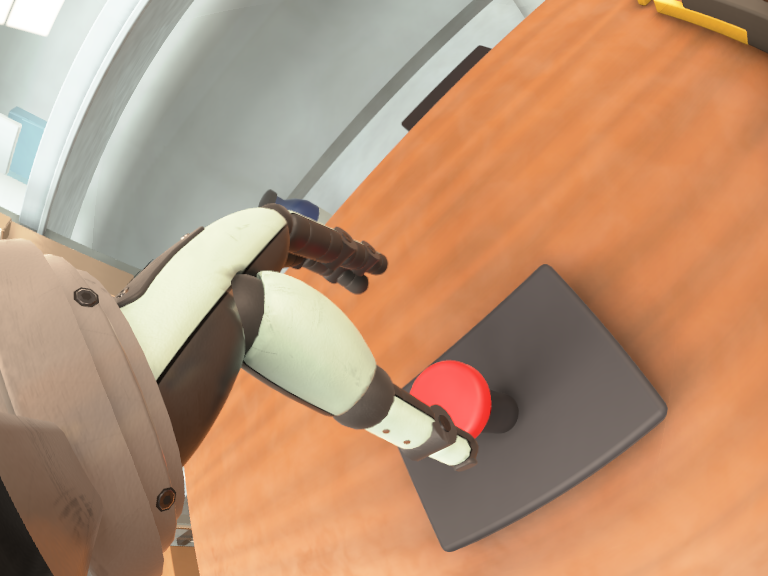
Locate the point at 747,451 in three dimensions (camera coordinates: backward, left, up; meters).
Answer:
(-0.132, -0.220, -0.099)

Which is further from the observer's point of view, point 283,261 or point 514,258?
point 514,258

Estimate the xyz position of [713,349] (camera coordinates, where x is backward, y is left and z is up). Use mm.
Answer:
(-171, -211, -39)

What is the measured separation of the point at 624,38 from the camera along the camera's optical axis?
0.280m

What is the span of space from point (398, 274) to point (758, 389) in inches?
13.38

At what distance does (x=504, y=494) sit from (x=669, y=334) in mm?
150

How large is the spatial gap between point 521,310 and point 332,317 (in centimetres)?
18.3

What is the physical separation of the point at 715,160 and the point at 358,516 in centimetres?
44.0

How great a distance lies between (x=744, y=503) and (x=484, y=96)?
0.465m

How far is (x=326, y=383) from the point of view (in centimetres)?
8.2

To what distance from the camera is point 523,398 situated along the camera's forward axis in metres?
0.212

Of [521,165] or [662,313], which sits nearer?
[662,313]

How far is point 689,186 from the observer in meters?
0.209

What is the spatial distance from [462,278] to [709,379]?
0.224 meters

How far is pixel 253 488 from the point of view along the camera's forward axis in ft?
1.426

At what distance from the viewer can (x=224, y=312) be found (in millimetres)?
67

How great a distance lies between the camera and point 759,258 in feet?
0.523

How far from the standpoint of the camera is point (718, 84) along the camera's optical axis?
0.199 meters

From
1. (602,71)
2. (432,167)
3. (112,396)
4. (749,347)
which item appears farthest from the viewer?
(432,167)

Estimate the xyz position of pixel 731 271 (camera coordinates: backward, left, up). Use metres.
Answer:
(-0.174, -0.234, 0.011)

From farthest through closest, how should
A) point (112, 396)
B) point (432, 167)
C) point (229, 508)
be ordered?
point (229, 508) → point (432, 167) → point (112, 396)

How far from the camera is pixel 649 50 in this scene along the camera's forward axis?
0.256 m

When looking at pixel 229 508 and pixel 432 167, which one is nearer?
pixel 432 167
